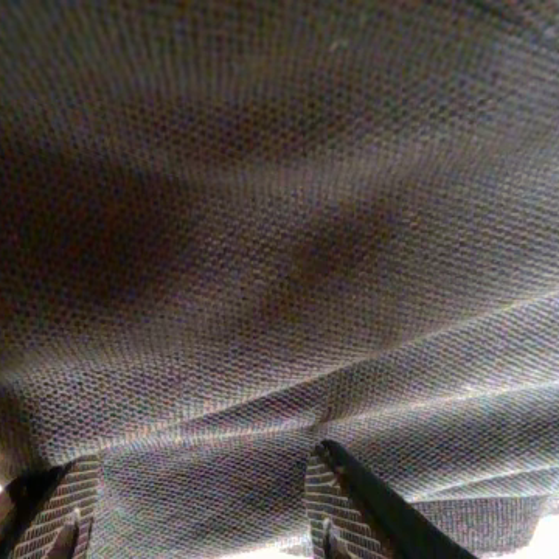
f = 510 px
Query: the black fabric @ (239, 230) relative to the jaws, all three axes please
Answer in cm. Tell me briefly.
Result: 0.5cm to the right, 5.0cm up and 1.2cm back, gripper frame.
